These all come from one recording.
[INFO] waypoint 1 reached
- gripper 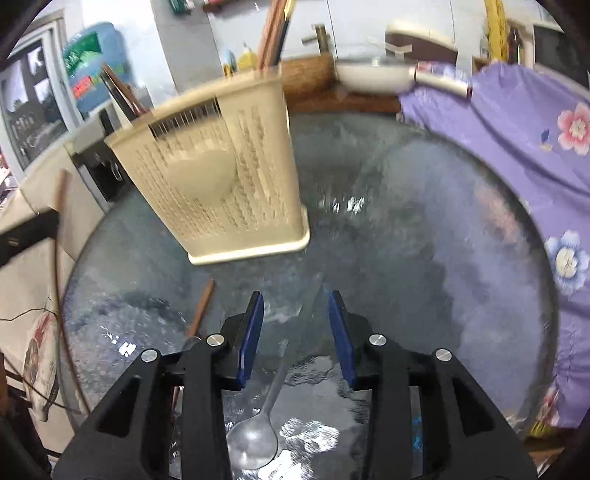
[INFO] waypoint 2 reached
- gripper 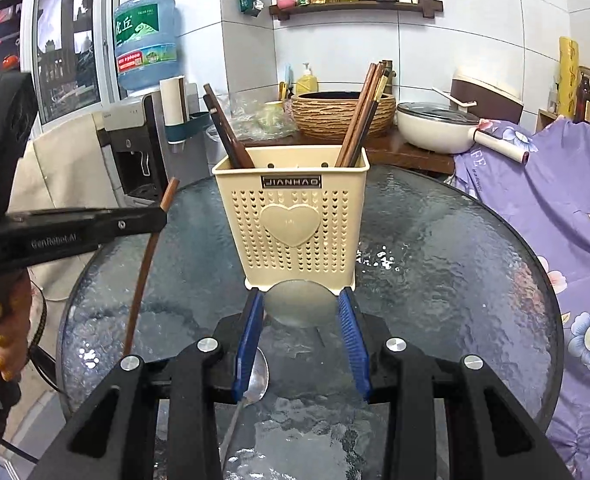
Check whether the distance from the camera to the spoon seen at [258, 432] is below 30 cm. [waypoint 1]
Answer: yes
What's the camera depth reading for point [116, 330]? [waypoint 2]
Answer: approx. 27.1 cm
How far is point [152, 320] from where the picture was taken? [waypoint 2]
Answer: approx. 28.8 cm
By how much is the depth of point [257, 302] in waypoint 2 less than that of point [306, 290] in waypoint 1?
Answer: 7.6 cm
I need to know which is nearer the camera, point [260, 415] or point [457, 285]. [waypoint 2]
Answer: point [260, 415]
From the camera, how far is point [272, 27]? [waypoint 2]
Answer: approx. 97.9 cm
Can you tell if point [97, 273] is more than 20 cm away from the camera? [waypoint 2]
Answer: yes
